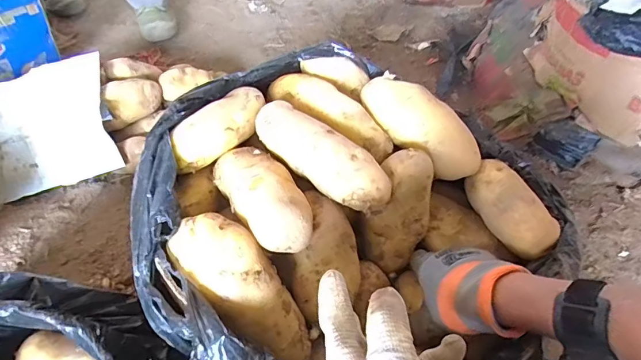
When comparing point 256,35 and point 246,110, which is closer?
point 246,110

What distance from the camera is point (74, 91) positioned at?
75.4 cm

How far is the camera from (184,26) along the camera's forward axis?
116.2cm

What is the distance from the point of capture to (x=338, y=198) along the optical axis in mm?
440

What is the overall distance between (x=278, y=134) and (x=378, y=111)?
5.49 inches

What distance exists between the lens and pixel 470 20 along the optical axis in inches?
50.74

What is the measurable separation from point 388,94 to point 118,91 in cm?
52.6

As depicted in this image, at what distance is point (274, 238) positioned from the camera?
39.5 cm

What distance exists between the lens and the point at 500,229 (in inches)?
19.16

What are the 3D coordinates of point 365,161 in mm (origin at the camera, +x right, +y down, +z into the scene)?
(47, -20, 439)

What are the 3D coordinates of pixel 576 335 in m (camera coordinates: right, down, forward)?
(0.185, 0.112, 0.302)

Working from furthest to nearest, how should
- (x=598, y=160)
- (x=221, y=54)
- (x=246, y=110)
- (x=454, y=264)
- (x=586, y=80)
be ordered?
1. (x=221, y=54)
2. (x=598, y=160)
3. (x=586, y=80)
4. (x=246, y=110)
5. (x=454, y=264)

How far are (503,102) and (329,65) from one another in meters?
0.542

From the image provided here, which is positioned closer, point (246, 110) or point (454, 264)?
point (454, 264)

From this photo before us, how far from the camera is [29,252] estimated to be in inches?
27.45

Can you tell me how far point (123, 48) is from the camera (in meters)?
1.049

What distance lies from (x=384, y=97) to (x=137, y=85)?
1.677 feet

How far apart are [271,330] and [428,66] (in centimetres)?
94.7

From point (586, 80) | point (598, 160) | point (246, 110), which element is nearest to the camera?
point (246, 110)

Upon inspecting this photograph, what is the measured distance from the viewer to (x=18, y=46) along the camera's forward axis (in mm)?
879

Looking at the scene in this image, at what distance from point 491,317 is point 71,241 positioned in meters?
0.679

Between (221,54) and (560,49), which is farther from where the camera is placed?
(221,54)

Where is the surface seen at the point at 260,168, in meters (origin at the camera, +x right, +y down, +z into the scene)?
(-0.062, -0.012, 0.429)
